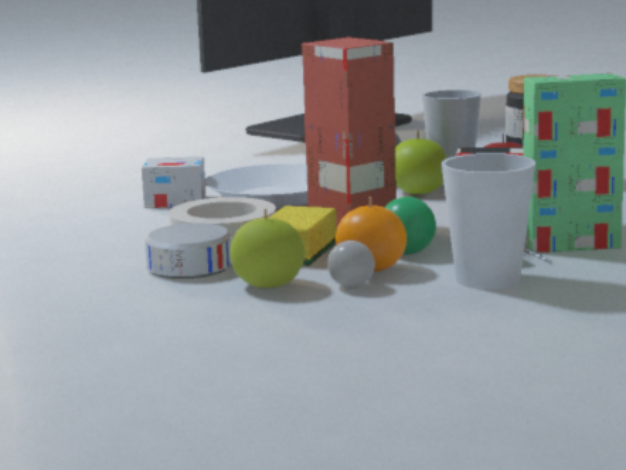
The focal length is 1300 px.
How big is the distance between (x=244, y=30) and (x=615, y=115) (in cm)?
69.0

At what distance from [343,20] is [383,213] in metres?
0.755

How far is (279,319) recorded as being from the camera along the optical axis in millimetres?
1112

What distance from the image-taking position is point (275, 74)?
2550 mm

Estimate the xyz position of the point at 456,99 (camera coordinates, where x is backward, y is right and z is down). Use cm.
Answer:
(-154.6, 16.9, -15.9)

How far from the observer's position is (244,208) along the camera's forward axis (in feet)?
4.680

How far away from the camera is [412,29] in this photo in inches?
82.03

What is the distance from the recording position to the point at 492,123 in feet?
6.410

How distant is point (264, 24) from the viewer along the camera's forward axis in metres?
1.829

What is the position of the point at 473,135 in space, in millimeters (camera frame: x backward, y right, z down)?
(-1574, 193, -120)

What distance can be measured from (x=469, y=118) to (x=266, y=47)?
397 mm

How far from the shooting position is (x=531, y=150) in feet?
4.135

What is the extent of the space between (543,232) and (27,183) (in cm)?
71.5

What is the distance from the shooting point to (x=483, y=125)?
1.945 meters

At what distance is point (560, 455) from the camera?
2.741 feet

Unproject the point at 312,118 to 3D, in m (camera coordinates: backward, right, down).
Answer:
(-1.358, -0.001, -0.122)
